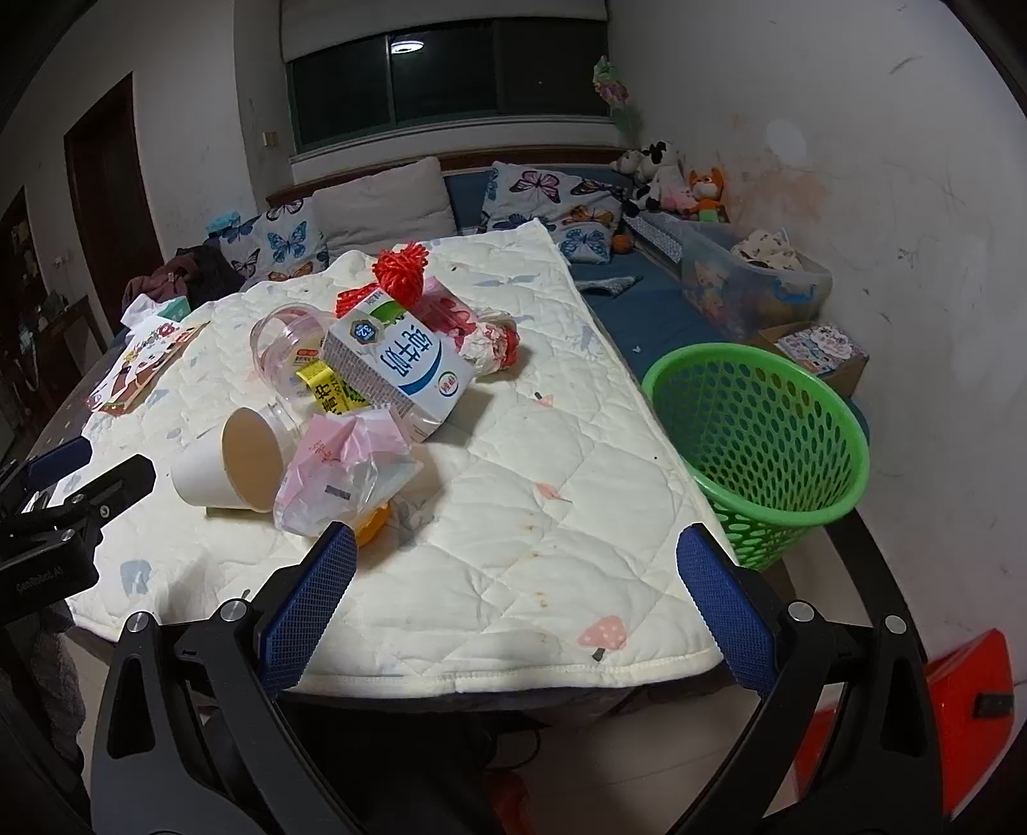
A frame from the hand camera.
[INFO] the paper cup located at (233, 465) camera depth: 214 mm
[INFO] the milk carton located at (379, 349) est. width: 71 mm
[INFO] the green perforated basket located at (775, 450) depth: 462 mm
